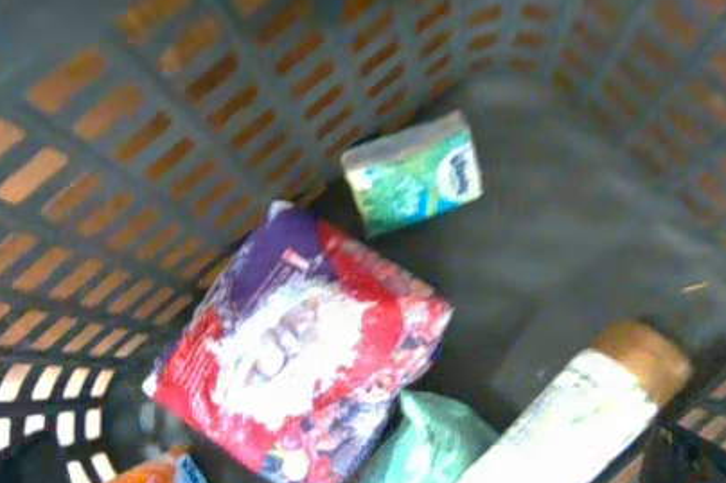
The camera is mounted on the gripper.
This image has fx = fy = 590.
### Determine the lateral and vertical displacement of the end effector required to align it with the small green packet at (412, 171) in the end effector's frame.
Shift 3.0 cm to the right and 3.4 cm down.

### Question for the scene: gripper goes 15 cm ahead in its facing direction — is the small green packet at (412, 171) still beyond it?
Yes.

